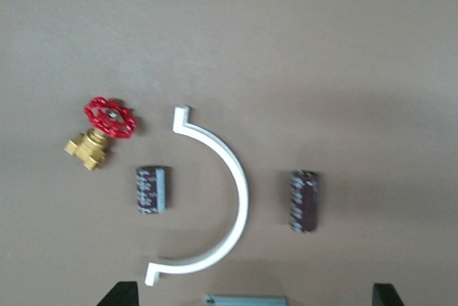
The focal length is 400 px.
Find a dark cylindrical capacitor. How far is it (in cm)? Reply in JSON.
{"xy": [150, 176], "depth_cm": 40.5}
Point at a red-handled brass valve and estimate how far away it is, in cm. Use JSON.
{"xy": [115, 122], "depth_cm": 38.4}
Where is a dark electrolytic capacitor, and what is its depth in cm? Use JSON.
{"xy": [303, 180], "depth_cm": 41.3}
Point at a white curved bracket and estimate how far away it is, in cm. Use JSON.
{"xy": [178, 267], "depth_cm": 42.9}
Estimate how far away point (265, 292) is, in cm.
46.2
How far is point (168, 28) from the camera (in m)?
0.41
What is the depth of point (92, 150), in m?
0.40
